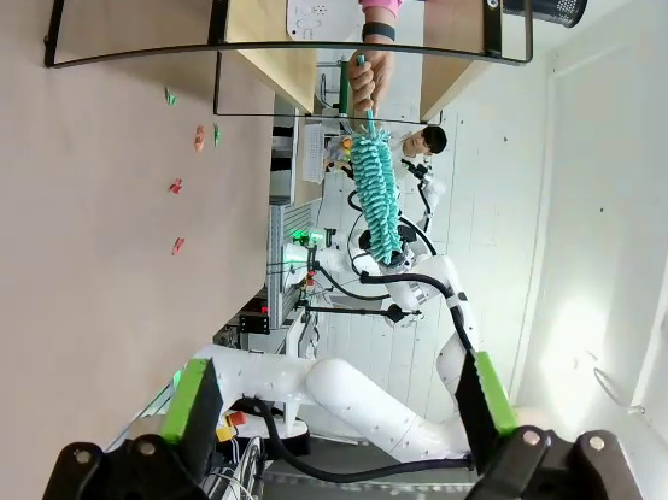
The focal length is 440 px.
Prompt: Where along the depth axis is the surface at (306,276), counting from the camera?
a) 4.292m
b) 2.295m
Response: b)

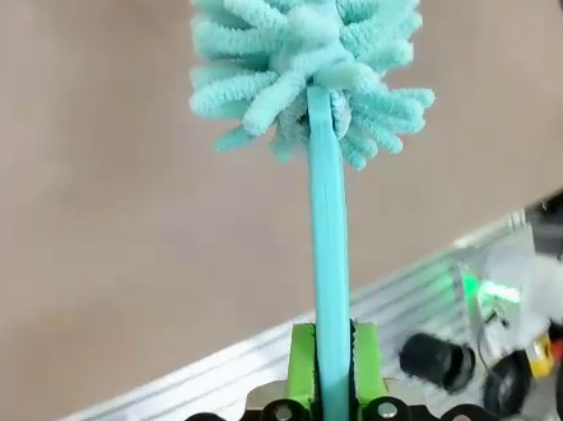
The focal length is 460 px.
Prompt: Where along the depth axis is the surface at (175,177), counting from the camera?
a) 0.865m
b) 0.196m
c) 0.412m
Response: c)

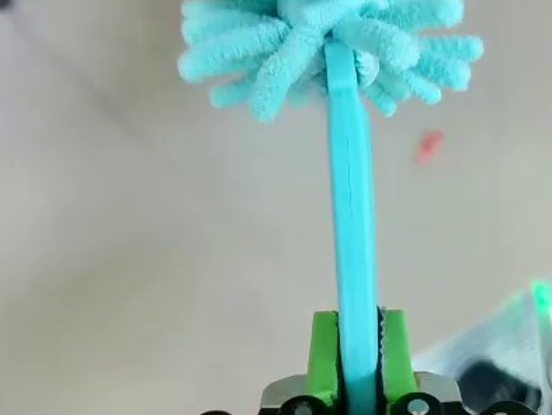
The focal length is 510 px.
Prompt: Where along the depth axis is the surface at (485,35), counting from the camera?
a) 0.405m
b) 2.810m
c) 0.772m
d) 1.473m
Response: a)

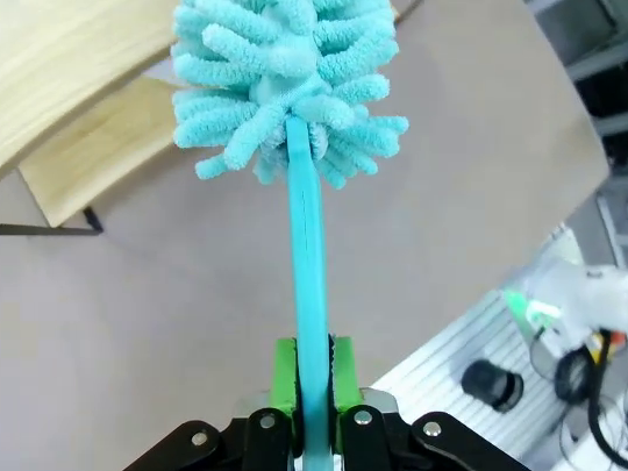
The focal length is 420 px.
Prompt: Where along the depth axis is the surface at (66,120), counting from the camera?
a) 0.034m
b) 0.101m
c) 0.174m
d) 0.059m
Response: c)

